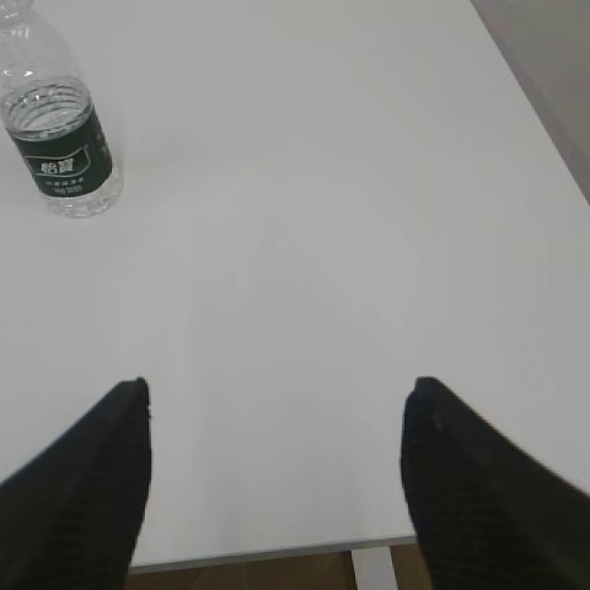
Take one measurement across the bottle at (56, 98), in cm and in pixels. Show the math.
Real size ≈ 5.7 cm
Endpoints: (4, 120), (85, 86)
Apparent size = √((85 − 4)² + (120 − 86)²) = 88 px
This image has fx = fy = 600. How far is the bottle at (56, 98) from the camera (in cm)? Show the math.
Distance = focal length × real size ÷ apparent size = 600 × 5.7 ÷ 88 = 38.9 cm
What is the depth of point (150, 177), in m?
0.48
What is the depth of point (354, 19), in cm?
61.9
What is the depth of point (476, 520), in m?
0.08
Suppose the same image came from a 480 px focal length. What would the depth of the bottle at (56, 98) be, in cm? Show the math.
Distance = focal length × real size ÷ apparent size = 480 × 5.7 ÷ 88 = 31.1 cm
